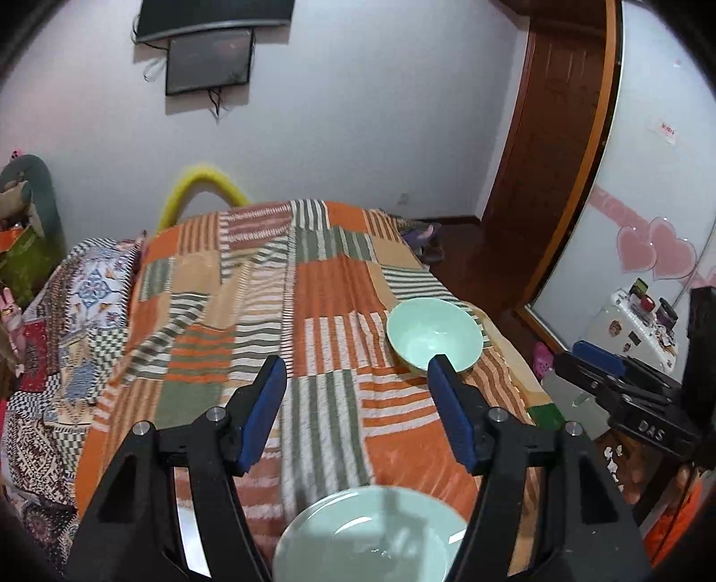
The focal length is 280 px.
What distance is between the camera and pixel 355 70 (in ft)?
3.626

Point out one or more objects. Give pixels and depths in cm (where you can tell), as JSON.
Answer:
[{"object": "pale green bowl", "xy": [434, 334], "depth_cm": 42.4}, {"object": "bed", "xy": [251, 286], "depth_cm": 52.9}, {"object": "pale green plate", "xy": [371, 532]}]

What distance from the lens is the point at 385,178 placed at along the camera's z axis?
1.655 metres

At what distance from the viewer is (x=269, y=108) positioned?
1073mm

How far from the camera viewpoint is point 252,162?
122.0 cm

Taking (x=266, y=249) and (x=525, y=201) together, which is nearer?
(x=266, y=249)

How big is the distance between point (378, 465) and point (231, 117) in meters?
1.412

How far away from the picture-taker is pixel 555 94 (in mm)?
1186

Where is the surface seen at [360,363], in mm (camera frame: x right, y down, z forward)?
(2, 102, 370)

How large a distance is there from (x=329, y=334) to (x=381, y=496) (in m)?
0.249

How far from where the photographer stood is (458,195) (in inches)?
80.63

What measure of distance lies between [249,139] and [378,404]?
1325 millimetres

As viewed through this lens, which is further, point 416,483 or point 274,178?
point 274,178

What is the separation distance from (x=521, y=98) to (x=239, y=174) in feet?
6.789

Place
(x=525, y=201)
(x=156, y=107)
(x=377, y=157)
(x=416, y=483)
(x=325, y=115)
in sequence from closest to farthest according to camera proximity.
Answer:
1. (x=416, y=483)
2. (x=156, y=107)
3. (x=325, y=115)
4. (x=377, y=157)
5. (x=525, y=201)

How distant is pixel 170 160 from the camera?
3.250 feet

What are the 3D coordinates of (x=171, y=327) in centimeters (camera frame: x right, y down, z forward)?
(-34.6, 6.9, 41.8)

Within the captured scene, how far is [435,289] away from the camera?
1.865 feet
